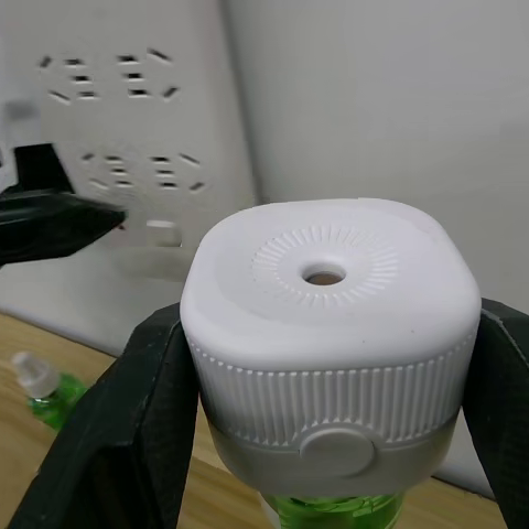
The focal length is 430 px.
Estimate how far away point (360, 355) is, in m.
0.066
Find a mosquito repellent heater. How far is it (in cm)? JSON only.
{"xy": [330, 311], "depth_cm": 7.3}
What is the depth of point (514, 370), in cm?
6.9
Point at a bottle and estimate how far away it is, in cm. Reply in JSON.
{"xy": [53, 391], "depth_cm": 38.5}
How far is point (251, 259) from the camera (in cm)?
9.0
